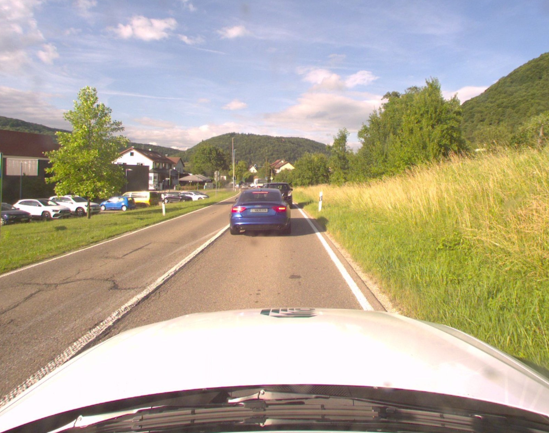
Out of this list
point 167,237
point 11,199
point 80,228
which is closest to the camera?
point 167,237

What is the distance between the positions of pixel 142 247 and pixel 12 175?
136ft

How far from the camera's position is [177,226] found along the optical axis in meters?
12.3

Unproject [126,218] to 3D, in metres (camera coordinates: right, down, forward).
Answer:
(-7.88, 0.06, 18.23)

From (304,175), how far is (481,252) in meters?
51.7

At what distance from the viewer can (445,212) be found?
7805mm

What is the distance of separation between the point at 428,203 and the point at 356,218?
2229mm

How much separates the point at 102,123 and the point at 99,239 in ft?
42.0

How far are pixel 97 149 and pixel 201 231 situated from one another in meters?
13.0

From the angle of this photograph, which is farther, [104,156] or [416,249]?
[104,156]

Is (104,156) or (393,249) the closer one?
(393,249)

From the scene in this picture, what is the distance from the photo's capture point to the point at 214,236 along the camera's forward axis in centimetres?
985

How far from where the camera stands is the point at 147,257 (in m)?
7.16

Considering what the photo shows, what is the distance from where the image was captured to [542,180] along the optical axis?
24.6 ft

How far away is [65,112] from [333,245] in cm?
1955

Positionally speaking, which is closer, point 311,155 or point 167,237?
point 167,237

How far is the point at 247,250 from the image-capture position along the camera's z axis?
775cm

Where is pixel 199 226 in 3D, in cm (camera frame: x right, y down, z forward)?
(-270, 31, 1225)

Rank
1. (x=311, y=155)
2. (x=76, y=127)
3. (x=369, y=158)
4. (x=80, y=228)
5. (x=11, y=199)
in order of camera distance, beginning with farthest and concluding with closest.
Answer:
(x=311, y=155) → (x=11, y=199) → (x=369, y=158) → (x=76, y=127) → (x=80, y=228)

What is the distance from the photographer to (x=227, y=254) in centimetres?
736

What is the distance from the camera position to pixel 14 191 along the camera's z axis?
36339 mm

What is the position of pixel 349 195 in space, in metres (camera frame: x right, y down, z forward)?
(4.24, -1.21, 18.65)

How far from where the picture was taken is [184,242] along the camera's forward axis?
9059 millimetres
